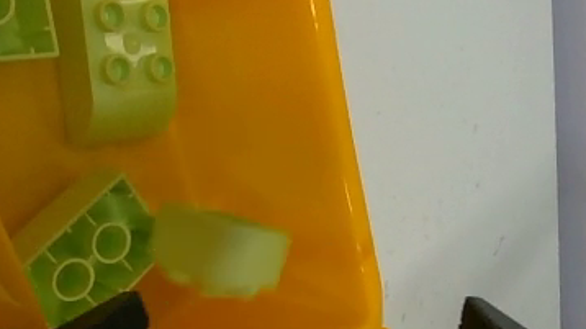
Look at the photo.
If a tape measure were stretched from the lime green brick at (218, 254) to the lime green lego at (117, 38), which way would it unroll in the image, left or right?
left
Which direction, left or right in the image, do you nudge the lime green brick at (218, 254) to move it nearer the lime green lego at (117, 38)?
left
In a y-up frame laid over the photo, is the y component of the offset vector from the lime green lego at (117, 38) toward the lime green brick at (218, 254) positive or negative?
negative
